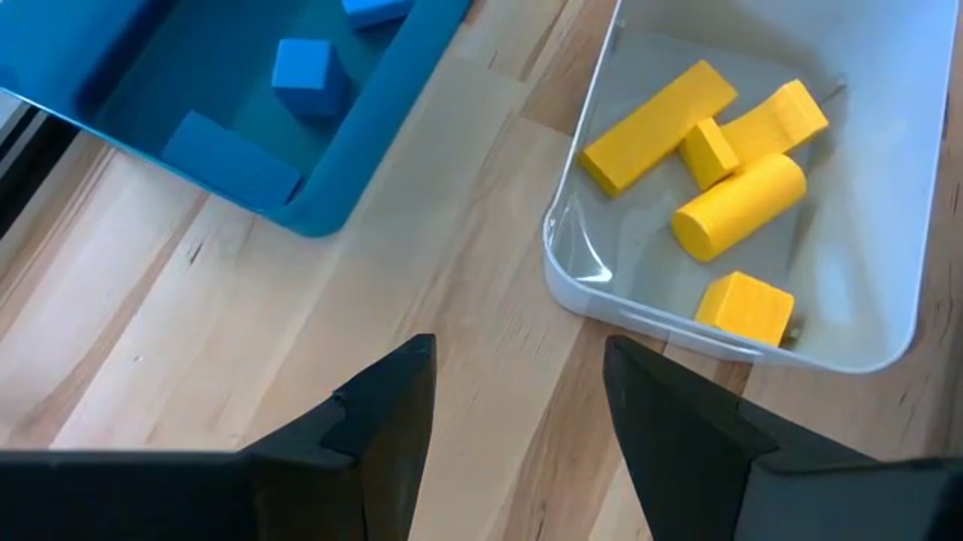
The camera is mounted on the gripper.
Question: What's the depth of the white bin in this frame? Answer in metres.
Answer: 0.245

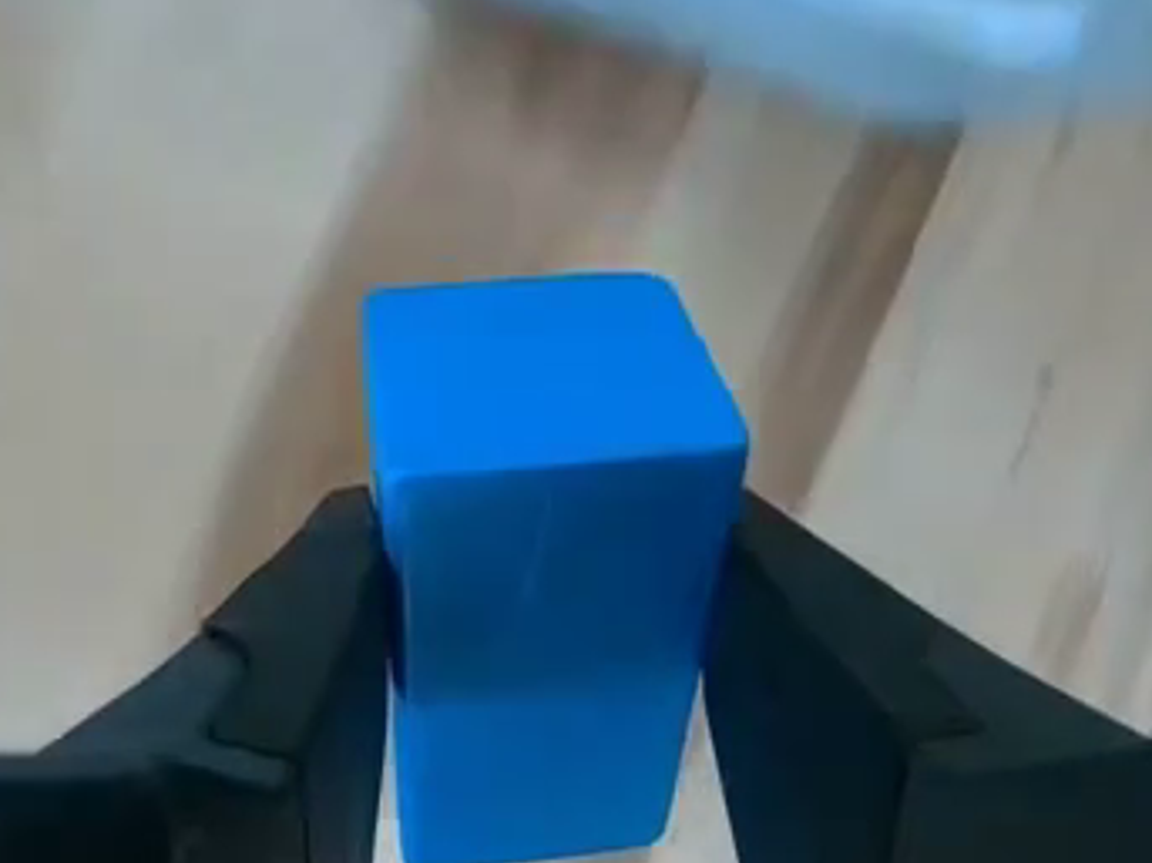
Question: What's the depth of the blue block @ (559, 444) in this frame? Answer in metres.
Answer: 0.087

